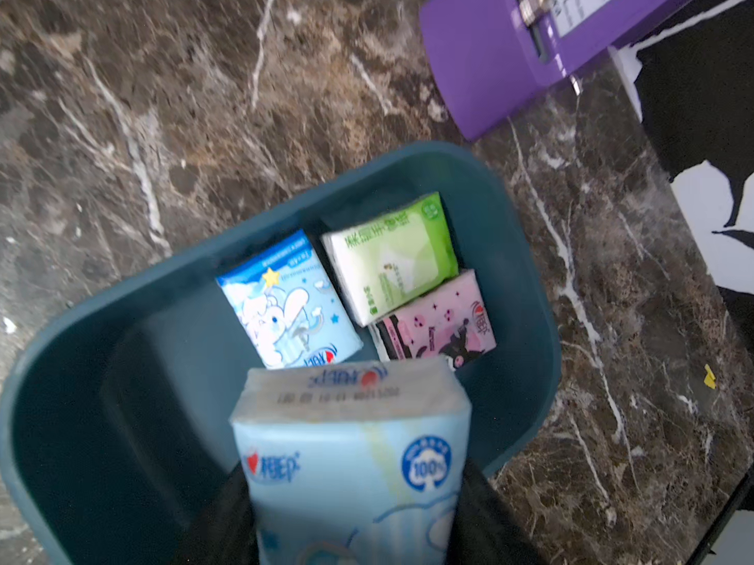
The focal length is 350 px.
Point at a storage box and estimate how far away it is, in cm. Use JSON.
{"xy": [20, 401], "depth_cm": 13.0}
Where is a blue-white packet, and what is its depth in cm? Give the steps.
Pixel: (354, 455)
Endpoints: (241, 461), (465, 461)
Size in the image = 465 - 241 = 224 px
Actual size: about 4.3 cm
Depth = focal length * actual size / size in the image = 350 * 4.3 / 224 = 6.7 cm
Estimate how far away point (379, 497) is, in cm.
6.7
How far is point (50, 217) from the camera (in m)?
0.184
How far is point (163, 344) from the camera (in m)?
0.197
